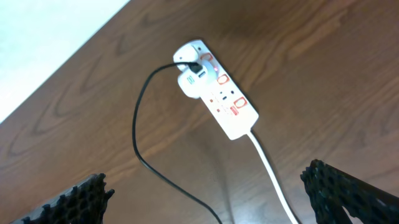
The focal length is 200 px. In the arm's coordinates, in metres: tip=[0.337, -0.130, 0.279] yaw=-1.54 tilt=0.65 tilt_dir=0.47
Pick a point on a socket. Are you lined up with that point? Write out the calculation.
Socket: at (217, 94)
Going straight down, the gripper lands at: (247, 153)
Offset right in the image ≈ -0.047 m
Offset up in the image ≈ 0.104 m
Image right, in the arm's axes = (cos(yaw), sin(yaw)) = (cos(-1.54), sin(-1.54)) = (0.031, -1.000)
Image up, in the arm's axes = (-sin(yaw), cos(yaw)) = (1.000, 0.031)
Move = offset right · image right + offset up · image up = -0.047 · (0.031, -1.000) + 0.104 · (1.000, 0.031) = (0.103, 0.050) m
Target = tip + move = (0.337, -0.130) + (0.103, 0.050) = (0.440, -0.080) m
Length of the move = √(0.103² + 0.050²) = 0.114 m
Lined up (within 0.02 m)? 0.114 ≥ 0.02, so no
